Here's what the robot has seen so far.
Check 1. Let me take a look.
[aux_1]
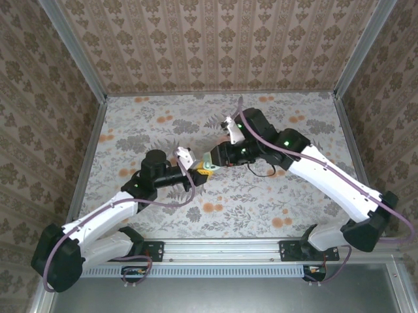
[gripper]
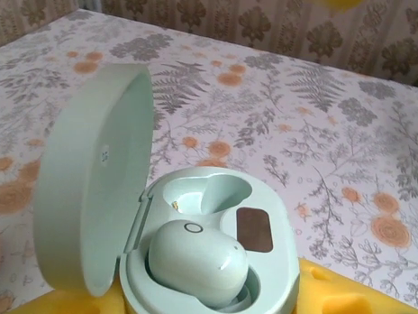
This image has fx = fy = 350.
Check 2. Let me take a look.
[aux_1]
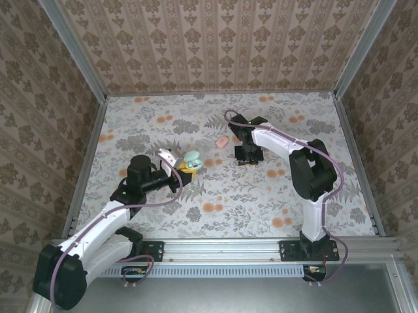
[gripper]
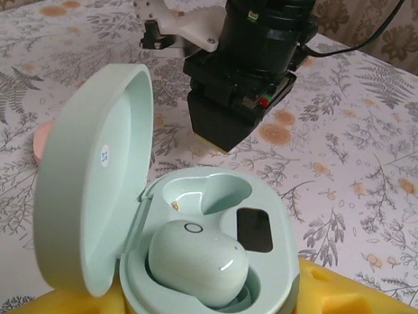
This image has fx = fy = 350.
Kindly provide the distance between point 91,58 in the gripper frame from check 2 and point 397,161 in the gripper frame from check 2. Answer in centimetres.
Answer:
42.2 centimeters.
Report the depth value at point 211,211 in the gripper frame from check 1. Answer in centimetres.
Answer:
10.6 centimeters.
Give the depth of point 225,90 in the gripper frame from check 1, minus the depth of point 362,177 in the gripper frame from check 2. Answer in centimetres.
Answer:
14.6 centimeters.
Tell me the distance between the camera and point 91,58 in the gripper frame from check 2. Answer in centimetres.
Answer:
47.6 centimeters.
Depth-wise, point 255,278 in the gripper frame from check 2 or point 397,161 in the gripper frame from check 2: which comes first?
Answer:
Point 255,278 in the gripper frame from check 2.
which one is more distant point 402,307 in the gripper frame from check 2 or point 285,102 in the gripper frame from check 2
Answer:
Point 285,102 in the gripper frame from check 2.
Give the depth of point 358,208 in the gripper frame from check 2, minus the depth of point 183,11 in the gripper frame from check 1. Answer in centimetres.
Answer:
-38.0 centimeters.
